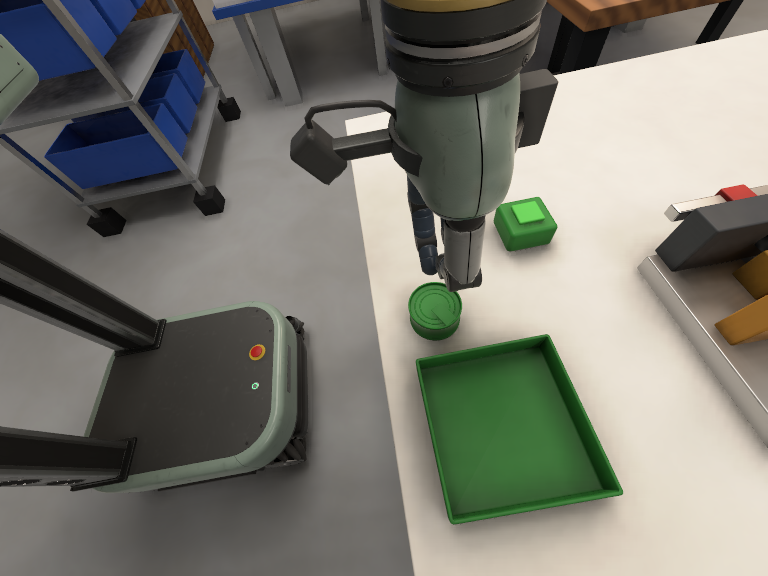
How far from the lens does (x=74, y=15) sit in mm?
1072

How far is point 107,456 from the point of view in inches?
29.38

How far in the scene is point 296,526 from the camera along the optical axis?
89.4cm

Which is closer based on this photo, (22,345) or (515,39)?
(515,39)

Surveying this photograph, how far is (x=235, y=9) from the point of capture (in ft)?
5.401

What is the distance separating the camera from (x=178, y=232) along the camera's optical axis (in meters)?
1.610

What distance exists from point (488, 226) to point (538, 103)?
27.1 centimetres

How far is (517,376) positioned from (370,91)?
7.493 ft

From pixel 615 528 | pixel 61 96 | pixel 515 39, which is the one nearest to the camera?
pixel 515 39

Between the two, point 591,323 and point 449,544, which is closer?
point 449,544

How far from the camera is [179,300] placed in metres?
1.377

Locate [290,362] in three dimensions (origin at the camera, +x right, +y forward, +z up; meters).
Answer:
(-0.279, 0.934, -0.222)

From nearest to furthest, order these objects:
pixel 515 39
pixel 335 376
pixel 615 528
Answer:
pixel 515 39
pixel 615 528
pixel 335 376

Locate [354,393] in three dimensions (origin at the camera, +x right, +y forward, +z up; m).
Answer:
(-0.101, 1.069, -0.360)

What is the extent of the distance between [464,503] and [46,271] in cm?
94.8

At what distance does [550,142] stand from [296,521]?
111.2 centimetres

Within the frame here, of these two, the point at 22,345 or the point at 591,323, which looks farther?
the point at 22,345

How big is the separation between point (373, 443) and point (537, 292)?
0.818m

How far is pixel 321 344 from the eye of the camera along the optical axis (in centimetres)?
118.0

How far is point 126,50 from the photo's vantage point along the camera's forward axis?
4.822ft

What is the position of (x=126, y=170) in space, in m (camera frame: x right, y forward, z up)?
(-1.192, 1.449, 0.544)

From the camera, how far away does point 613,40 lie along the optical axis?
203.6 cm

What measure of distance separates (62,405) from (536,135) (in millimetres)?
1734
